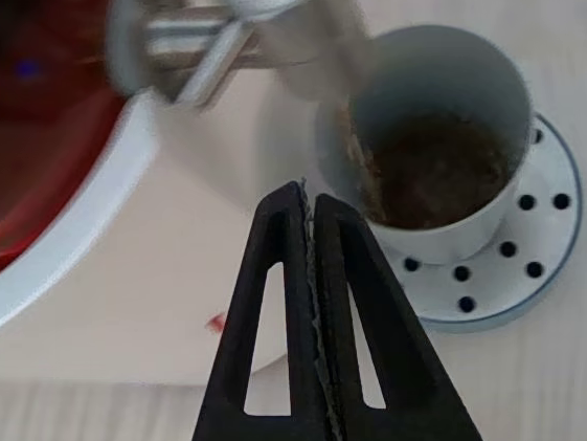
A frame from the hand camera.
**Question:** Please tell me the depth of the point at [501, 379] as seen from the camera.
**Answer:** 0.357m

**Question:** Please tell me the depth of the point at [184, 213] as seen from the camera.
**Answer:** 0.210m

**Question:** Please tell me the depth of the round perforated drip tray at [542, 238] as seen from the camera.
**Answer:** 0.323m

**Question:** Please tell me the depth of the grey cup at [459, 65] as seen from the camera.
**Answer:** 0.255m

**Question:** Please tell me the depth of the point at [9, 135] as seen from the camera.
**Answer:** 0.162m

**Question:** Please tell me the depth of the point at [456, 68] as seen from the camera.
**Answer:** 0.257m

